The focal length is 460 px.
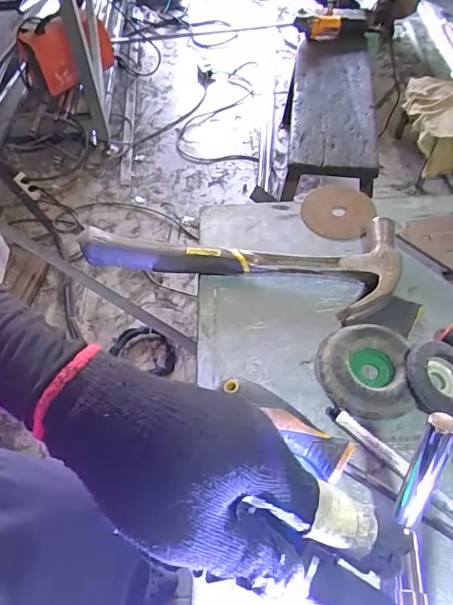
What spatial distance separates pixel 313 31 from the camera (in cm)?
167.7

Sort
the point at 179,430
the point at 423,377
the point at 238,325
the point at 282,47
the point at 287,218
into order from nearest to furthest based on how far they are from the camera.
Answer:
the point at 179,430, the point at 423,377, the point at 238,325, the point at 287,218, the point at 282,47

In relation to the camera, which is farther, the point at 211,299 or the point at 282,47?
the point at 282,47

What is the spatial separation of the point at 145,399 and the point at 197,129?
2.122 meters

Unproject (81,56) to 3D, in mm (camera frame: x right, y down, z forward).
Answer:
(-577, -979, 1848)

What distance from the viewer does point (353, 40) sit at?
163.2cm

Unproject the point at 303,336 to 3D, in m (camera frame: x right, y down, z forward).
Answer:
(0.072, 0.032, 0.435)

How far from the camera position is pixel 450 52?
2.395 metres

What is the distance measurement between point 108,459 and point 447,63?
2.809 meters

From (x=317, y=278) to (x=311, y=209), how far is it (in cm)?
9.8

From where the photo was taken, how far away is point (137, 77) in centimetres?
243.6

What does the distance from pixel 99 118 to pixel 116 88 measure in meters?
0.483

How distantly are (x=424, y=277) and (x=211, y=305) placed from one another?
218 mm

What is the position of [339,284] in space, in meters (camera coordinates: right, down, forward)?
(0.115, -0.018, 0.474)

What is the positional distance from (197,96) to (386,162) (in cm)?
101.2

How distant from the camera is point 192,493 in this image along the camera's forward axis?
8.22 inches

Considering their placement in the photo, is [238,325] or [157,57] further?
[157,57]

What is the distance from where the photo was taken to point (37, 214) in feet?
6.219

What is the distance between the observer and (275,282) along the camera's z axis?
47.4 centimetres

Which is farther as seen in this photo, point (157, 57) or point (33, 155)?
point (157, 57)

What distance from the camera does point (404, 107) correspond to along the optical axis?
6.084ft

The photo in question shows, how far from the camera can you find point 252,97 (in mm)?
2306

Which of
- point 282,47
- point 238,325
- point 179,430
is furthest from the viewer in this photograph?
point 282,47
